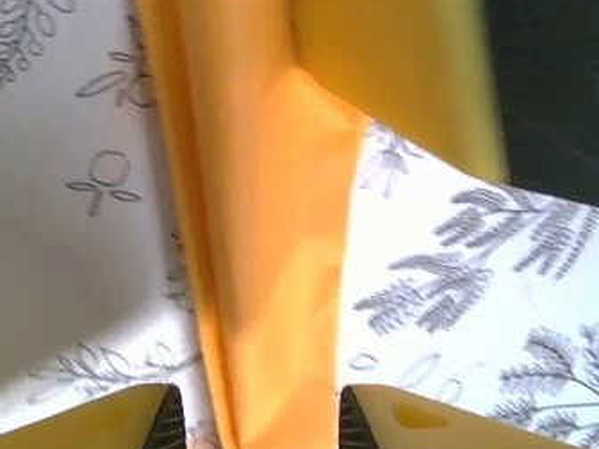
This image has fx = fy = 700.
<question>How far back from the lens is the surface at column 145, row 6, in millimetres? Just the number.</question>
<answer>98</answer>
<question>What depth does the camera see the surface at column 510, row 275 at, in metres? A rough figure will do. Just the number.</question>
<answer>0.15</answer>
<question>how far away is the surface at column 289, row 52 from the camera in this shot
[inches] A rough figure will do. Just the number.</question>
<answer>4</answer>
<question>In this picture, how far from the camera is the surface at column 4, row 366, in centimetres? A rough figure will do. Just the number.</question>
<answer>10</answer>
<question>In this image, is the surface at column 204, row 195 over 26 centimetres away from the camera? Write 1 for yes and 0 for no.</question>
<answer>0</answer>
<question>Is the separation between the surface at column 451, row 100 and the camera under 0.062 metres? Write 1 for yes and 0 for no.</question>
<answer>0</answer>
